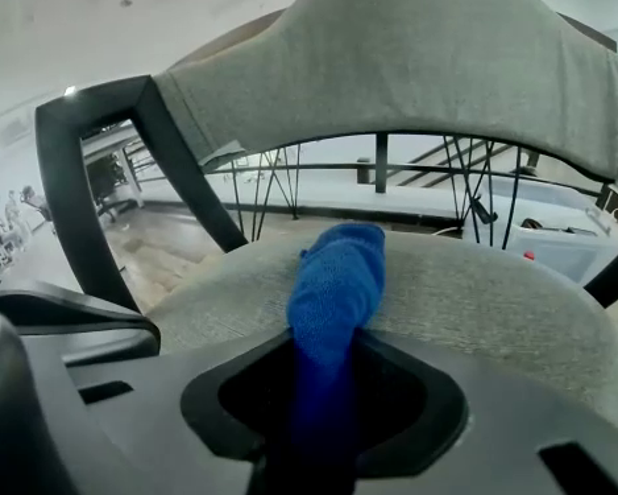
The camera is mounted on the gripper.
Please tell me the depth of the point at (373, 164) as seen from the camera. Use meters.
0.923
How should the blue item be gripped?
Pinch it firmly through the fabric, since it is soft and can slip or fold.
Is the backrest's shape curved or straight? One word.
Curved
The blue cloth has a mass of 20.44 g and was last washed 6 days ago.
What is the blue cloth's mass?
The blue cloth has a mass of 20.44 g.
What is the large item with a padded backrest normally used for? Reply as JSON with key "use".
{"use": "sitting"}
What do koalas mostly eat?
Eucalyptus leaves
